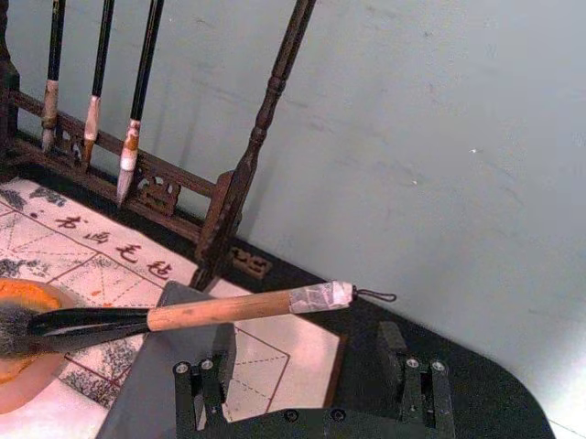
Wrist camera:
Query: Can you tell me which is farther away, the brush @ (129, 155) or the handle @ (328, 296)?
Result: The brush
Query: How long is it, the handle @ (328, 296)?
Result: About 4.5 inches
Query: Tell me how wide the handle @ (328, 296) is.
Result: About 0.5 inches
